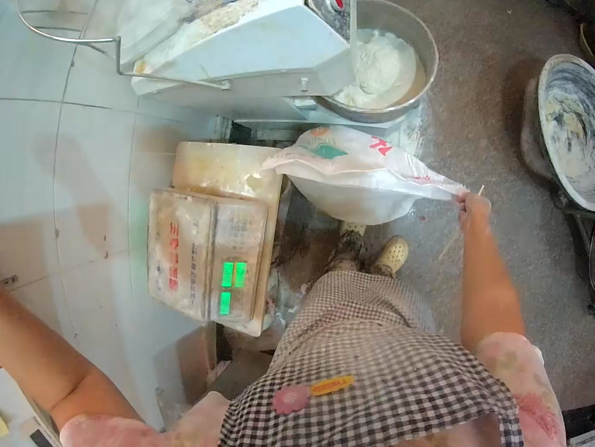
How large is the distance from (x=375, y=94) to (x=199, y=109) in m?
0.602

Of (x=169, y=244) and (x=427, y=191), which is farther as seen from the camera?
(x=169, y=244)

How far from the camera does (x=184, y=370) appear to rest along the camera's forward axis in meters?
0.936

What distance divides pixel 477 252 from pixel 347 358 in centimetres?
27.1

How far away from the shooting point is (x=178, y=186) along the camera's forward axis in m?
0.760

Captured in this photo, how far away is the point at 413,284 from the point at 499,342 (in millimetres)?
995

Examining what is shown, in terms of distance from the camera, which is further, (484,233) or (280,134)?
(280,134)

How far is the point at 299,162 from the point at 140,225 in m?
0.543

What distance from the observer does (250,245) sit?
648 mm

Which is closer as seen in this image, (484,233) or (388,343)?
(388,343)

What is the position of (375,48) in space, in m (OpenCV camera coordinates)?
(0.252, -0.573, 0.709)

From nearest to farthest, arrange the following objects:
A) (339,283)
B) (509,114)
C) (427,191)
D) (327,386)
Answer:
1. (327,386)
2. (427,191)
3. (339,283)
4. (509,114)

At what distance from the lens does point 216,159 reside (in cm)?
71.1

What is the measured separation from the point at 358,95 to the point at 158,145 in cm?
65.0

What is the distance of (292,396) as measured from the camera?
0.208m

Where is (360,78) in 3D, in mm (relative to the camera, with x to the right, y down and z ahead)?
(196, -456, 735)

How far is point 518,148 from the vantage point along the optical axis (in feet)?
2.888

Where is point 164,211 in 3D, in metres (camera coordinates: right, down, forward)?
(-0.342, -0.033, 0.629)

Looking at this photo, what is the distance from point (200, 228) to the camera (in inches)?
23.77

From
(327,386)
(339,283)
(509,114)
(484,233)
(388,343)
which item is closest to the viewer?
(327,386)

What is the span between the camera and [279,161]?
558mm

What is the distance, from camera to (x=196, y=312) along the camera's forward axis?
639 mm

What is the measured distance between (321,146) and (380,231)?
1.931 feet
